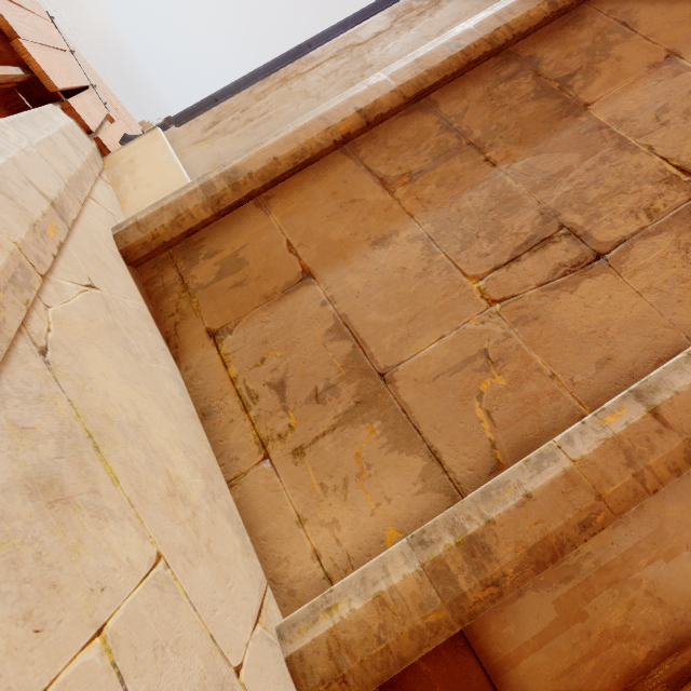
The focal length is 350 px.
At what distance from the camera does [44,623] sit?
697mm

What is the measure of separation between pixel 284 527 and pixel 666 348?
197cm

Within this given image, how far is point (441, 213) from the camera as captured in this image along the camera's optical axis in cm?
205

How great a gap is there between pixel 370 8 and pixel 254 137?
6.50 feet

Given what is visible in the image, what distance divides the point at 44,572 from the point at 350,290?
5.29ft

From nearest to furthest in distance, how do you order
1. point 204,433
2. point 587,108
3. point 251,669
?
point 251,669 < point 204,433 < point 587,108

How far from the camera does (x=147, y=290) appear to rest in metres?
2.19

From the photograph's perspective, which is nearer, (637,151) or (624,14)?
(637,151)

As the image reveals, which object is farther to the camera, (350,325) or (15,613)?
(350,325)

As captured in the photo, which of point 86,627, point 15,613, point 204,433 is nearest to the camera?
point 15,613

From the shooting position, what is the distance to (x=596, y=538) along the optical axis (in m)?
2.08

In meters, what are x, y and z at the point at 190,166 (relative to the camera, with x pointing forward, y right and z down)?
(2.82, -1.26, -1.46)

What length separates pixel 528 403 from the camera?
5.34ft

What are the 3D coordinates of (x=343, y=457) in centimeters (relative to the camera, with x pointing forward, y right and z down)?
(167, -1, 54)

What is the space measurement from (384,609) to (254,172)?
2419 millimetres

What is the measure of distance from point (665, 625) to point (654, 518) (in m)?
0.54

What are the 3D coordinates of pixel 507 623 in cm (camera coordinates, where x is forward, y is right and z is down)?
(201, 94, 162)

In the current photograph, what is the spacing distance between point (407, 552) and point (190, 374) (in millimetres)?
1423

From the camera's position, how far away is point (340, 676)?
1290 mm

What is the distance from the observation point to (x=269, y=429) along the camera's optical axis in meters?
1.78

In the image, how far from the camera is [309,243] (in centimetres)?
212

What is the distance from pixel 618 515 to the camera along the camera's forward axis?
1.35 m

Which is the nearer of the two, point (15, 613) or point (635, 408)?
point (15, 613)
